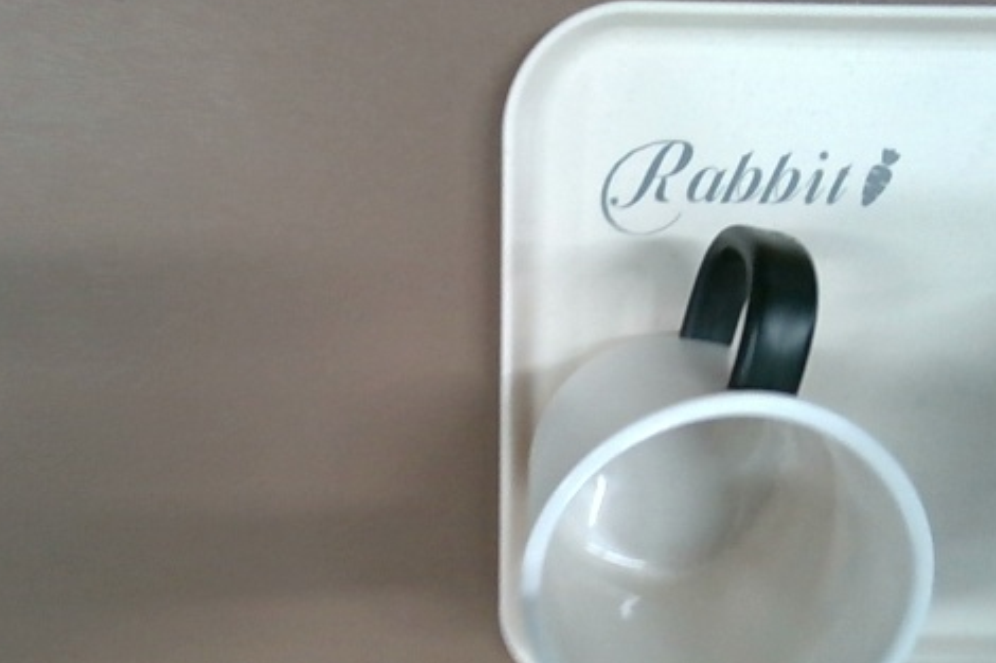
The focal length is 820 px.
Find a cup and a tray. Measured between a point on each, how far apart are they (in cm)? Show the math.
Cup: at (727, 532), depth ≈ 27.3 cm
Tray: at (971, 164), depth ≈ 23.9 cm
Offset in the image plane ≈ 12.9 cm
Depth offset = 27.3 − 23.9 = 3.4 cm
Total distance = √(offset in the image plane² + depth offset²) = √(12.9² + 3.4²) = 13.3 cm
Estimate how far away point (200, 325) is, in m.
0.26
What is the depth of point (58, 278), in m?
0.25
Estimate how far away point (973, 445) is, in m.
0.27
